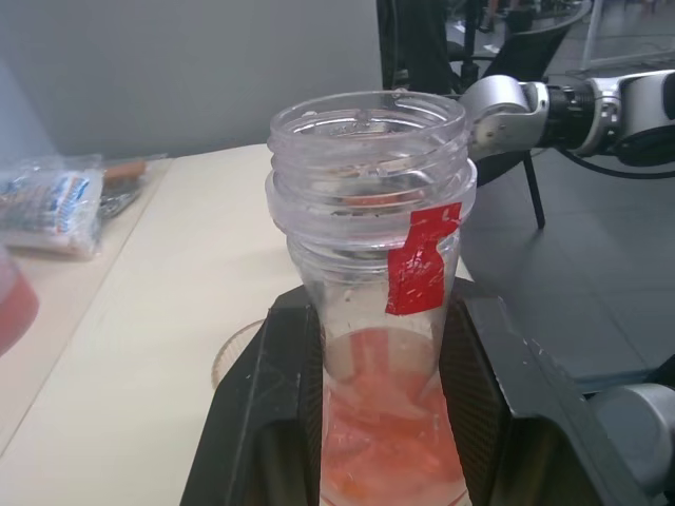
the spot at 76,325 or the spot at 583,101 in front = The spot at 583,101.
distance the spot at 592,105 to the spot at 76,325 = 526 millimeters.
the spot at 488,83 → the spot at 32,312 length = 504 millimeters.
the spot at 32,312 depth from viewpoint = 423 millimeters.
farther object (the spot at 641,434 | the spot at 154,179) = The spot at 154,179.
